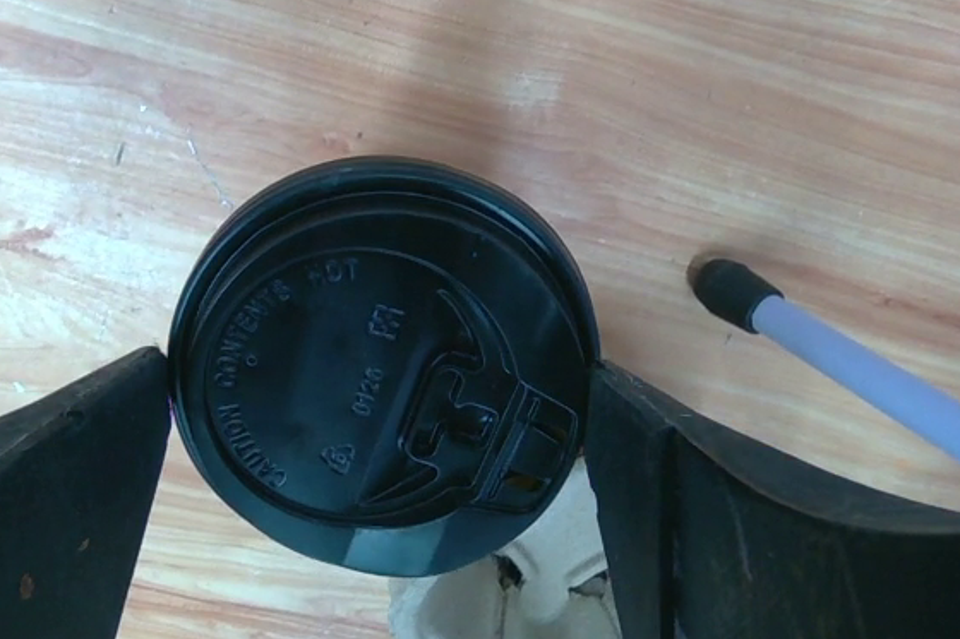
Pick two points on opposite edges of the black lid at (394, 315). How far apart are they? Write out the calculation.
Real size ≈ 8.2 cm
Endpoints: (332, 563), (432, 164)
Size in pixels = √((432 − 332)² + (563 − 164)²) = 411 px
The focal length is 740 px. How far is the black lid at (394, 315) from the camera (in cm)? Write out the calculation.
Depth = focal length × real size ÷ size in pixels = 740 × 8.2 ÷ 411 = 14.8 cm
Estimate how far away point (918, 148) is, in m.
0.252
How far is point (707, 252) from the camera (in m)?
0.261
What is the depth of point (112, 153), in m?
0.244
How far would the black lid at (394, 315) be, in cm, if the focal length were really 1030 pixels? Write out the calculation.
Depth = focal length × real size ÷ size in pixels = 1030 × 8.2 ÷ 411 = 20.5 cm
